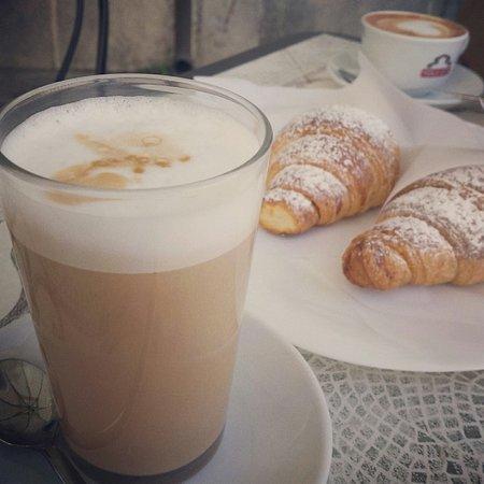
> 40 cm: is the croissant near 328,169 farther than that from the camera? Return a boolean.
true
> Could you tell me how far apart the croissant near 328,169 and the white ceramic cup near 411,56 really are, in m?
0.179 m
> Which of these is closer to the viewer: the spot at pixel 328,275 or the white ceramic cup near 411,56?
the spot at pixel 328,275
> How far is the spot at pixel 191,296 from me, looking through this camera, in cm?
40.2 cm
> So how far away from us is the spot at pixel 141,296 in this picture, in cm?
39.5 cm
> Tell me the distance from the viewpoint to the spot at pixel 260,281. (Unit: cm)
52.1 cm
